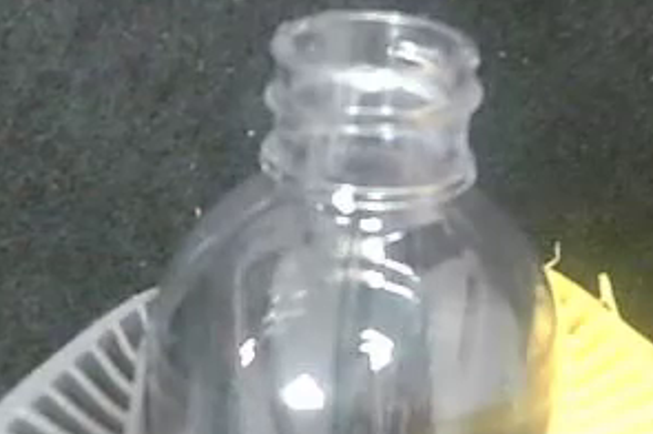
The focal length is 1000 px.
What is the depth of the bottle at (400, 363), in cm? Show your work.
True span ≈ 4.2 cm
Edge pixels: (151, 363), (545, 363)
Apparent span = 545 - 151 = 394 px
Depth = focal length * true span / apparent span = 1000 * 4.2 / 394 = 10.7 cm
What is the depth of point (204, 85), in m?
0.129
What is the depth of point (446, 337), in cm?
10.4
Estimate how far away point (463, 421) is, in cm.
10.3
